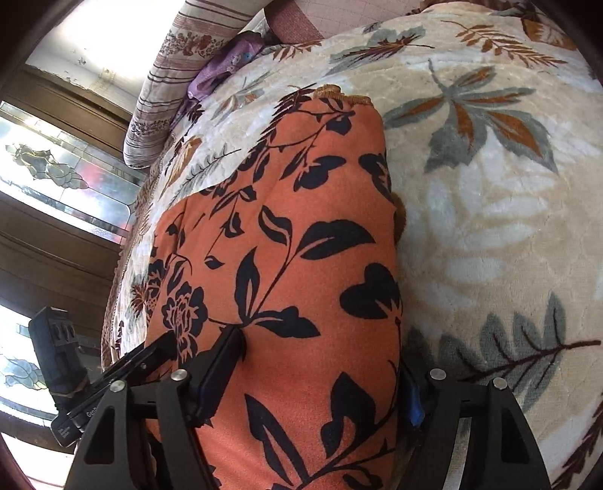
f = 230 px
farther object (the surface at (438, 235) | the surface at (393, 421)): The surface at (438, 235)
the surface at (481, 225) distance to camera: 10.1 centimetres
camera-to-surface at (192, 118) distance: 45.5 centimetres
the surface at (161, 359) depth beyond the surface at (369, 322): 7.3 centimetres
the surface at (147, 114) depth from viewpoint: 38.1 centimetres
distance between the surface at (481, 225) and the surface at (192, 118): 63.4 centimetres
